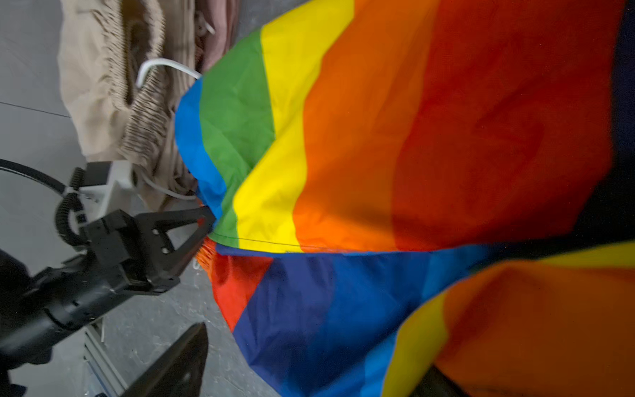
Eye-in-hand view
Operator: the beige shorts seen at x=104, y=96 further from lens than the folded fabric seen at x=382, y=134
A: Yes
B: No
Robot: A
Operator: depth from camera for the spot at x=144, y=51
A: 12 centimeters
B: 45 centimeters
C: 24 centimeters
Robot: C
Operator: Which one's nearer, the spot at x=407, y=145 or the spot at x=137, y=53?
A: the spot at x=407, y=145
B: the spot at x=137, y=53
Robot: A
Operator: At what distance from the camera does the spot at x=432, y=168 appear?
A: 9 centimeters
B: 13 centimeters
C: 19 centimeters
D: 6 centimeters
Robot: B
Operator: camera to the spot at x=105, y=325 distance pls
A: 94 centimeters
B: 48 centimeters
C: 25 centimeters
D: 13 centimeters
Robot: B
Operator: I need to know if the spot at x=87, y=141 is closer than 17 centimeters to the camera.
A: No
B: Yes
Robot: A
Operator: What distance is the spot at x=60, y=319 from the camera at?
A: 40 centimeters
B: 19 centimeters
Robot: B
